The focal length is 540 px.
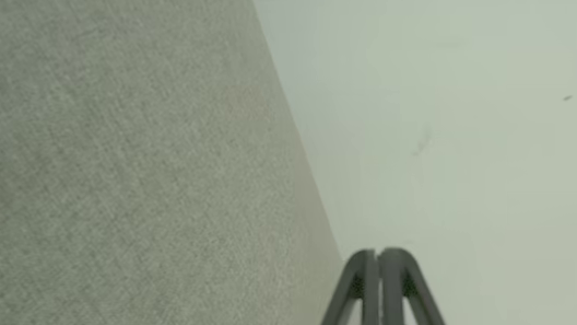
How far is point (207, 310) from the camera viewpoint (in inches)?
9.11

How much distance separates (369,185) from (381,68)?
138 millimetres

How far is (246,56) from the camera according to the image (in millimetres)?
337

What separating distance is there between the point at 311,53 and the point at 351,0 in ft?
0.221

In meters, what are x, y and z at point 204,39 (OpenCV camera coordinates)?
(-0.043, -0.063, 0.287)

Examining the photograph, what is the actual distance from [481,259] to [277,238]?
1.315ft

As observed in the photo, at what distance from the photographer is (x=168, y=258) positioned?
21.6 centimetres

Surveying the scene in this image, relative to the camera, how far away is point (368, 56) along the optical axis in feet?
1.813

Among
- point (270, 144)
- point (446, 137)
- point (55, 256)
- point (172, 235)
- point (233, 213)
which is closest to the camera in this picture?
point (55, 256)

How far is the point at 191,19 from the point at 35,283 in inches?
6.33

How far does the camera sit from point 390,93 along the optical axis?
56.5 cm

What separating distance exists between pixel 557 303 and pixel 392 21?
1.326 feet

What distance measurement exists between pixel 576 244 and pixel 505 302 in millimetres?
117

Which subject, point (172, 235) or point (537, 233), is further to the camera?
point (537, 233)

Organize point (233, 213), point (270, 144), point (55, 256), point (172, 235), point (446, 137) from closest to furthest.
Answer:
point (55, 256) → point (172, 235) → point (233, 213) → point (270, 144) → point (446, 137)

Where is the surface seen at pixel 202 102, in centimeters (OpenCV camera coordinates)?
(-4.1, -2.9, 26.8)

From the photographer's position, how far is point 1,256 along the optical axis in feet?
0.500

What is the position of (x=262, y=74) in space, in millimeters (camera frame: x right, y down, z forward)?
(-16, -56, 354)

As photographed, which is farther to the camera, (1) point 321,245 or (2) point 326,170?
(2) point 326,170

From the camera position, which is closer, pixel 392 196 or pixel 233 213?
pixel 233 213

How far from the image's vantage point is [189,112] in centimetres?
25.4

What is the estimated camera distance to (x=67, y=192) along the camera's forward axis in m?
0.177

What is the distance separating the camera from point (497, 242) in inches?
24.02
